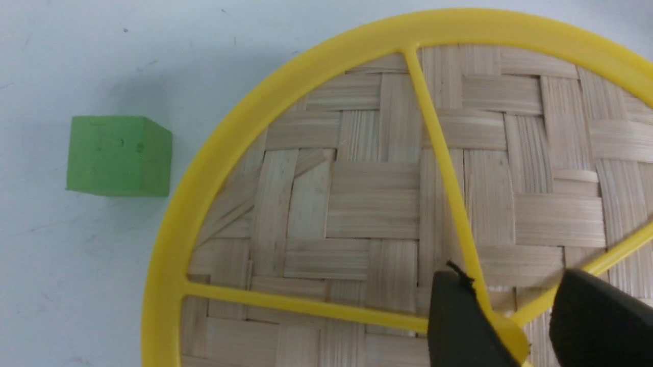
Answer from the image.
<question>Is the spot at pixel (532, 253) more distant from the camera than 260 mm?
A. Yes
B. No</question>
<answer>B</answer>
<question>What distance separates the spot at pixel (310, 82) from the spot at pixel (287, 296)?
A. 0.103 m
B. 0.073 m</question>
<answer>B</answer>
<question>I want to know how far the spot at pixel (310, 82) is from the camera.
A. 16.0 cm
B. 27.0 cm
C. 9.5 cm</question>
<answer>A</answer>
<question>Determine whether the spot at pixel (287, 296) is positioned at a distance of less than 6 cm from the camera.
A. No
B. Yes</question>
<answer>A</answer>
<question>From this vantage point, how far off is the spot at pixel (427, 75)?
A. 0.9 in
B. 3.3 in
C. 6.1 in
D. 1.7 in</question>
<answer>C</answer>
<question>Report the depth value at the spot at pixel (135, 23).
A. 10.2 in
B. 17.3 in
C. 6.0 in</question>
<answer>A</answer>
